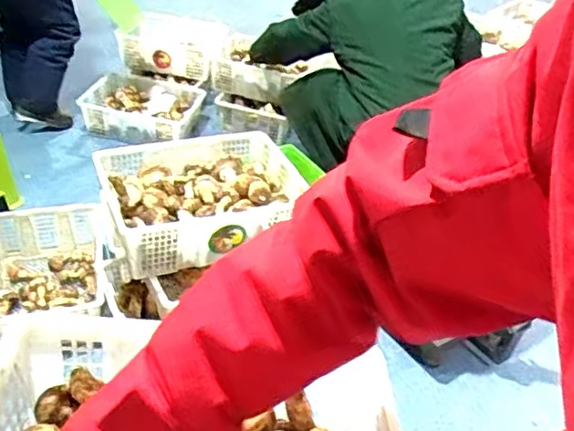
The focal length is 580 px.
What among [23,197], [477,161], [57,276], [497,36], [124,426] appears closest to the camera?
[477,161]

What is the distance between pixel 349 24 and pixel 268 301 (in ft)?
4.95

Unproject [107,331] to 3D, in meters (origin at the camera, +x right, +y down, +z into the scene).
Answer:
(-0.165, 0.107, 0.530)

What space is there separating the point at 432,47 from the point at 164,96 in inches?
38.39

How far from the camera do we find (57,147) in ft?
6.78

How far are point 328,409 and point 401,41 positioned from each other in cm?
138.5

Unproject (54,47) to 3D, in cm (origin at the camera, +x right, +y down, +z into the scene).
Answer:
(-77.8, -56.0, 192.3)

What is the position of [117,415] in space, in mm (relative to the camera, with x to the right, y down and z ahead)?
(-104, 122, 354)

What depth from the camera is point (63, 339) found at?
521 mm

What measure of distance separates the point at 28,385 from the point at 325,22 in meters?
1.48

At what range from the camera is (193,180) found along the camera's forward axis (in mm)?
1386

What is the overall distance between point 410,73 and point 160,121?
34.78 inches

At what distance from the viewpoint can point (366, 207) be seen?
0.34 m

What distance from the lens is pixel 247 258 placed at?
396 mm

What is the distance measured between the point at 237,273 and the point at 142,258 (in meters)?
0.90

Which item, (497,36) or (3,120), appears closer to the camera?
(3,120)

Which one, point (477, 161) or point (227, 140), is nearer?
point (477, 161)

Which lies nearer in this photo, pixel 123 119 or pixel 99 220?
pixel 99 220

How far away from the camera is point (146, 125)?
2.18 m

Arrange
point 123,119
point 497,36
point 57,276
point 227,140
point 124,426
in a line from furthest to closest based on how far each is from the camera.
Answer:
point 497,36, point 123,119, point 57,276, point 227,140, point 124,426

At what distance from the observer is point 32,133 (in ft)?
6.66

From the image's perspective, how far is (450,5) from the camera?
1.84 metres

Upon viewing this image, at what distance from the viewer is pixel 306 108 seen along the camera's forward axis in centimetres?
199.6
